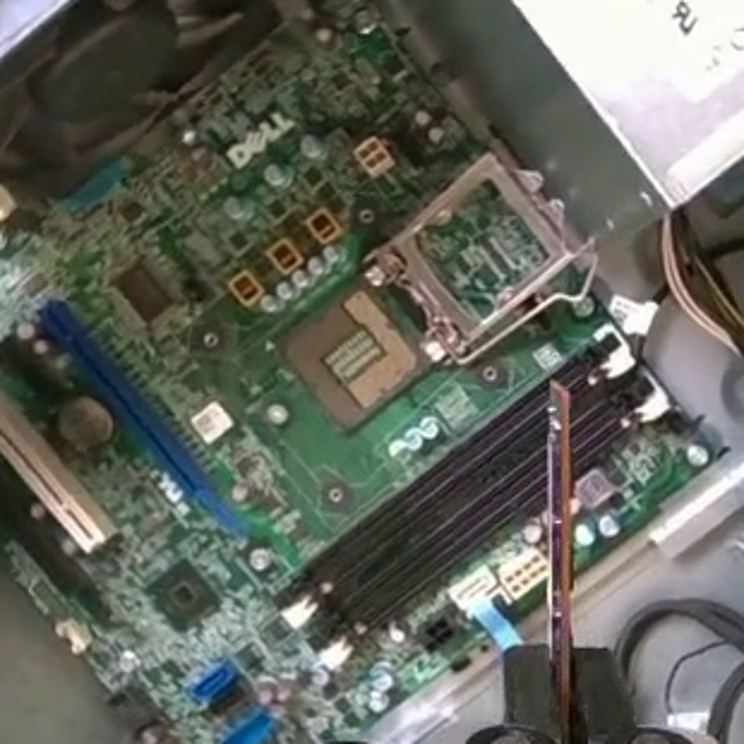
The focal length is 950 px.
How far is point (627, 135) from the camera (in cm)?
21.4
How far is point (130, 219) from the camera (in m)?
0.352
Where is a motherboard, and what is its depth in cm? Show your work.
Position in the image: (222, 394)
Endpoints: (31, 596), (545, 201)
Size in pixels = sqrt((545 - 31)**2 + (596 - 201)**2) = 648 px
Real size ~ 24.8 cm
Depth = focal length * real size / size in pixels = 950 * 24.8 / 648 = 36.4 cm
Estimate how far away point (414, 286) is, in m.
0.351
